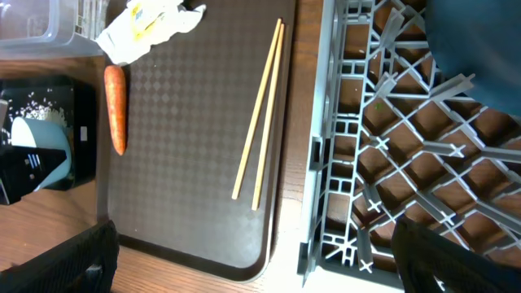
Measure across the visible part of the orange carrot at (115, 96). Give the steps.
Actual size ≈ 13.8 cm
Endpoints: (113, 65), (120, 155)
Size in pixels = sqrt((120 - 113)^2 + (155 - 65)^2) = 90 px
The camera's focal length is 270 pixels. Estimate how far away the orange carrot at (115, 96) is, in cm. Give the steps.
Distance from the camera = focal length * actual size / size in pixels = 270 * 13.8 / 90 = 41.4 cm
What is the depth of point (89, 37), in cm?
38.9
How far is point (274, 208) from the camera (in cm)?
34.5
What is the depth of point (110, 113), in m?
0.402
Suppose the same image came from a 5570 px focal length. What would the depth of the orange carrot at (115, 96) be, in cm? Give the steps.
Distance from the camera = focal length * actual size / size in pixels = 5570 * 13.8 / 90 = 854.1 cm
